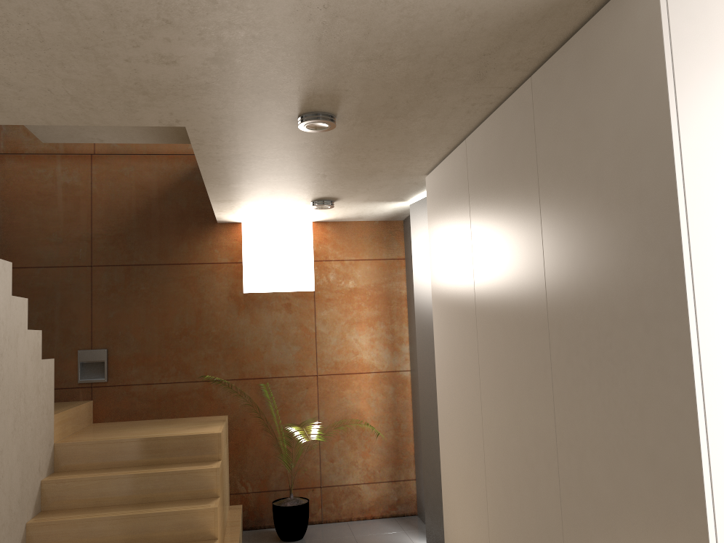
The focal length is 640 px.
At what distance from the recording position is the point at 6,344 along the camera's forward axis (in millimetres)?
3385

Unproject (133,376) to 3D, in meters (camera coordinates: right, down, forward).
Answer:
(-1.84, 0.84, 5.20)

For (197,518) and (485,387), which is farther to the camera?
(197,518)

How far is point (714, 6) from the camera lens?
1742mm

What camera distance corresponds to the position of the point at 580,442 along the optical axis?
2.20 meters

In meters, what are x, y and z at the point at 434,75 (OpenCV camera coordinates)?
(0.28, -0.76, 2.50)

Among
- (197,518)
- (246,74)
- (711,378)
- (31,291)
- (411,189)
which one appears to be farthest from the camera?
(31,291)

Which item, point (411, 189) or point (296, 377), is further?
point (296, 377)

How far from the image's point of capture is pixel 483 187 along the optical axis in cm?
307

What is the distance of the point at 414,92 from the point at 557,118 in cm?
63

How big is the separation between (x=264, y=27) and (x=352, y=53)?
0.35 m

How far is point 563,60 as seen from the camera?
2.25m

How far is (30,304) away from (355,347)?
2635 millimetres

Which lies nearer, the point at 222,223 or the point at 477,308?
the point at 477,308

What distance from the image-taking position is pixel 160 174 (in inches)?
213

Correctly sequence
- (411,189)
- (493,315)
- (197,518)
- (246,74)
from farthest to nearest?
(411,189)
(197,518)
(493,315)
(246,74)

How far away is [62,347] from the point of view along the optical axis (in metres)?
5.13

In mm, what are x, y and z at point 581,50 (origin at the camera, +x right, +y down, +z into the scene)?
(724, -727, 2124)

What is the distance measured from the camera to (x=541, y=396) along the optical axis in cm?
249

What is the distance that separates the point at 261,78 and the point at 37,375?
2.49 m

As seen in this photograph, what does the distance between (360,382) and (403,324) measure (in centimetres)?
62

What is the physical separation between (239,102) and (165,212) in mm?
2901

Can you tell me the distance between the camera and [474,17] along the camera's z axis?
205cm
